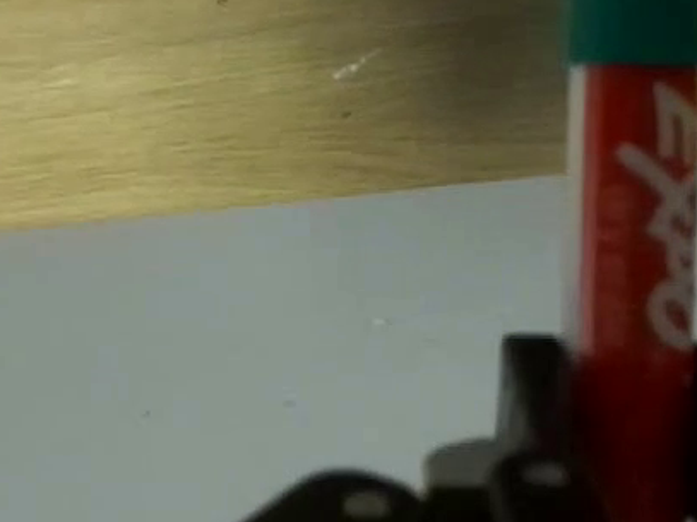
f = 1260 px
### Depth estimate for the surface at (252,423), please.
Roughly 74.6 centimeters.

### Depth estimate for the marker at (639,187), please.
Roughly 15.3 centimeters.

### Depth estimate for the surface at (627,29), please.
Roughly 15.4 centimeters.

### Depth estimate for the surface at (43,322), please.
Roughly 79.5 centimeters.

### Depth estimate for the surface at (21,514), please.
Roughly 73.3 centimeters.

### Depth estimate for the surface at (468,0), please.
Roughly 33.0 centimeters.

